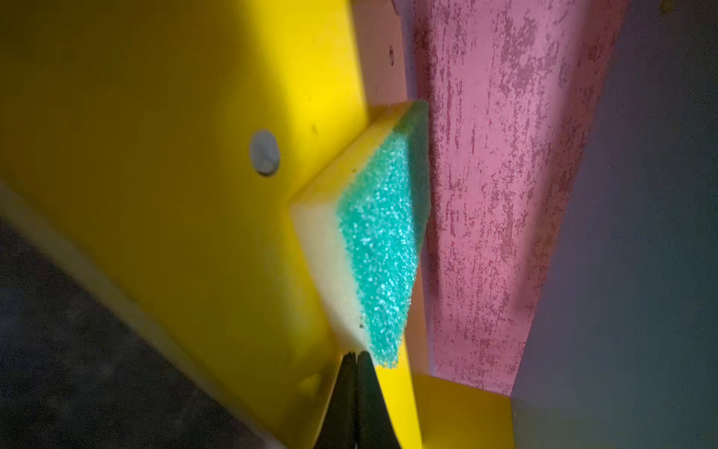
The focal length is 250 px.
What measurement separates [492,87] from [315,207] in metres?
0.318

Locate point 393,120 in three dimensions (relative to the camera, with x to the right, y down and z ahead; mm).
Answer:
(17, -43, 115)

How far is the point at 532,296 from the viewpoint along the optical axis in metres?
0.447

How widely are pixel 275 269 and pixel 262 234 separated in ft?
0.033

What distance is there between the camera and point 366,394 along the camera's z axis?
7.2 cm

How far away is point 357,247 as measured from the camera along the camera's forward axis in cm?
7.5

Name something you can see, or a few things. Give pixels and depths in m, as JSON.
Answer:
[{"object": "green-topped sponge", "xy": [380, 253], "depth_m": 0.087}]

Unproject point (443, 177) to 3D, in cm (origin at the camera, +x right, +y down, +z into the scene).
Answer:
(12.9, -6.2, 37.8)

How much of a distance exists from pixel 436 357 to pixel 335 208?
0.717m

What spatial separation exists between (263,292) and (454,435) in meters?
0.441

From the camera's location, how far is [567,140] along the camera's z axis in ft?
0.980

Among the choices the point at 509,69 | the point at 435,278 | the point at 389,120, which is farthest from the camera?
the point at 435,278

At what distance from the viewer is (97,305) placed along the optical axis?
1.65 inches

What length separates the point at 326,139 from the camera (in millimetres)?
84

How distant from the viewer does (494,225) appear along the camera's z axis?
39.3 cm

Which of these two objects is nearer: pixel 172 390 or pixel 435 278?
pixel 172 390

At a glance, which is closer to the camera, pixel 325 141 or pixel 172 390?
pixel 172 390

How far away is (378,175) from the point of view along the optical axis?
8.3 cm
